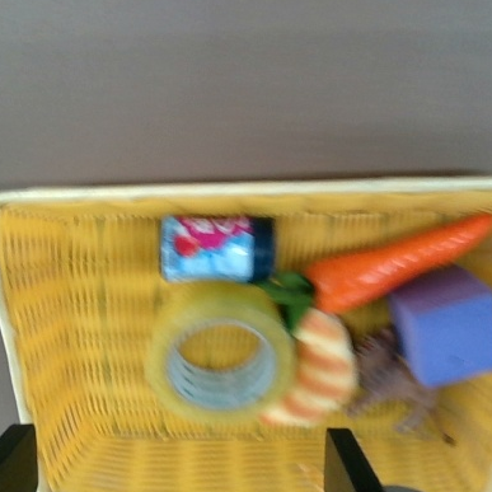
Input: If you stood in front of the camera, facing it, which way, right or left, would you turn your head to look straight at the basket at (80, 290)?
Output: right
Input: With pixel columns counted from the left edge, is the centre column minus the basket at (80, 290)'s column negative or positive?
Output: positive
